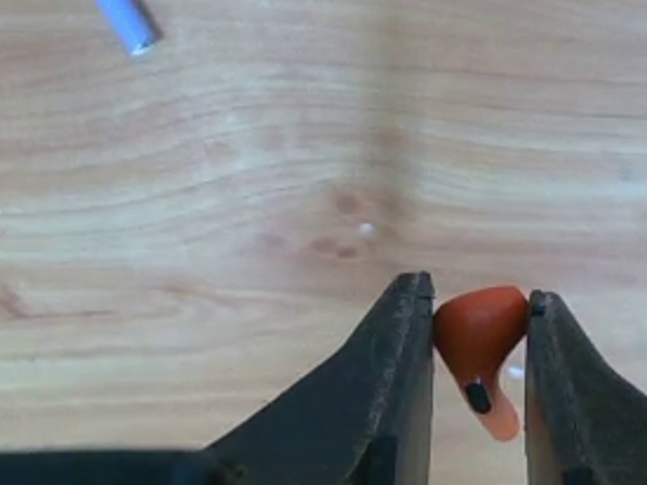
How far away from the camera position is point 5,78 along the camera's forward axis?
202 millimetres

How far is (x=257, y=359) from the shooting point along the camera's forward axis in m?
0.221

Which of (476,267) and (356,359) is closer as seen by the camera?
(356,359)

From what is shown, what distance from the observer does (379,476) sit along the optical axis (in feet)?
0.249

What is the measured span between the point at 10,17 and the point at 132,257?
56 millimetres

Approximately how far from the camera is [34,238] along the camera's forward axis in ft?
0.701

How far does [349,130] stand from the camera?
0.658ft

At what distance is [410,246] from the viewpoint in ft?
0.685

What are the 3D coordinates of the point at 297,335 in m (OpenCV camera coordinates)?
(-0.005, 0.021, 0.218)

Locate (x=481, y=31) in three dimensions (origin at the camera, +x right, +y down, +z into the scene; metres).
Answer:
(0.033, -0.045, 0.191)

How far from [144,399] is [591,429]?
0.156 m

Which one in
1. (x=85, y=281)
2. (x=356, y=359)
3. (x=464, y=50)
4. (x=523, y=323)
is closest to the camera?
(x=356, y=359)

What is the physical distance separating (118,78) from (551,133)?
9.3cm

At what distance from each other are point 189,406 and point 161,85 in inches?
2.98

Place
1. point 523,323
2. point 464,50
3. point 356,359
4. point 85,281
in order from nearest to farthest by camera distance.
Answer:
point 356,359, point 523,323, point 464,50, point 85,281

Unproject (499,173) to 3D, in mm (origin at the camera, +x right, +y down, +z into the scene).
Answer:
(39, -15, 202)

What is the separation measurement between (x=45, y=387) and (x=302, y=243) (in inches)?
2.71

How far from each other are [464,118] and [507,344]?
0.074m

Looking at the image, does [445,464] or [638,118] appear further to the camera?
[445,464]

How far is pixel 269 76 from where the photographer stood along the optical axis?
19.8cm

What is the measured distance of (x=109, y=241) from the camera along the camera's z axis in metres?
0.213

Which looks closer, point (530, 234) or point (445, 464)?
point (530, 234)

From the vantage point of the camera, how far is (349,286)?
213 millimetres
